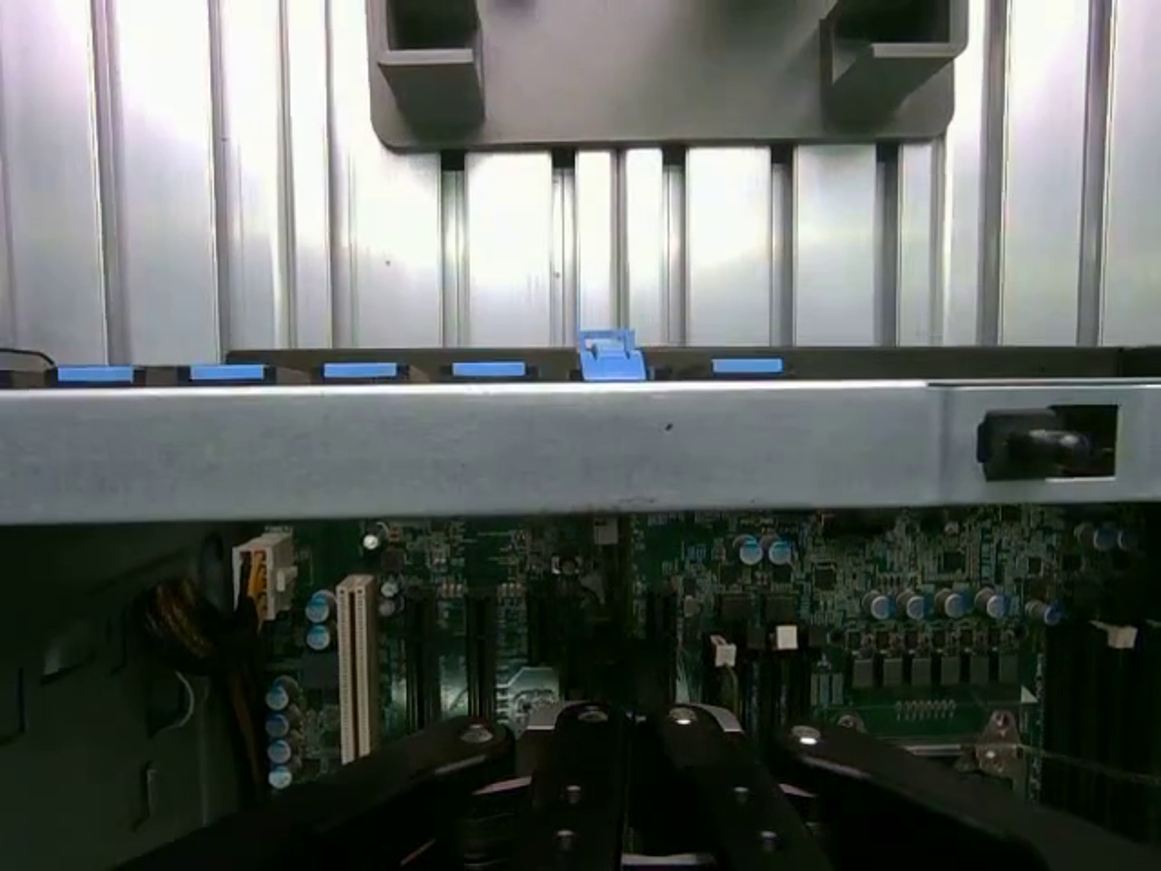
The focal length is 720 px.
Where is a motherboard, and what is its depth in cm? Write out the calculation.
Position in the image: (893, 625)
Endpoints: (265, 657), (1056, 623)
Size in pixels = √((1056 − 265)² + (657 − 623)²) = 792 px
Physical size ≈ 27.4 cm
Depth = focal length × physical size ÷ size in pixels = 720 × 27.4 ÷ 792 = 24.9 cm
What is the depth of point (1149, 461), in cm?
9.6
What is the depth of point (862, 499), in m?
0.094
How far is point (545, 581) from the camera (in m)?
0.244
